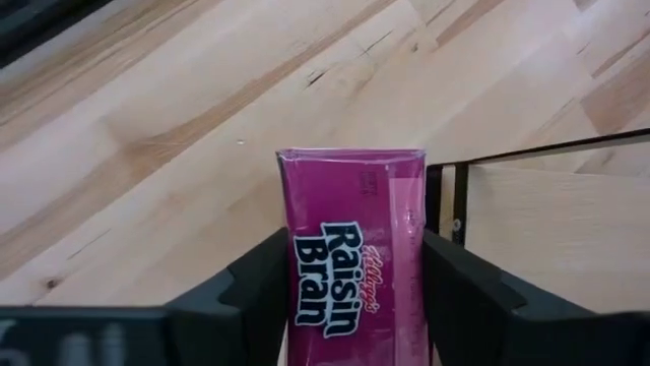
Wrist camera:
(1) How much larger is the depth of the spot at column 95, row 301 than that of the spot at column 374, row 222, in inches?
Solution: 4.2 inches
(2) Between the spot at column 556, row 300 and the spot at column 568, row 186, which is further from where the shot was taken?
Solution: the spot at column 568, row 186
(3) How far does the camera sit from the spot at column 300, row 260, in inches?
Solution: 3.4 inches
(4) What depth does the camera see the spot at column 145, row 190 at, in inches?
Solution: 7.9 inches
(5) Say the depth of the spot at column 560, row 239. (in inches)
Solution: 7.6 inches
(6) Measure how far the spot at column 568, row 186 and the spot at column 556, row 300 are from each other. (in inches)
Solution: 6.6 inches
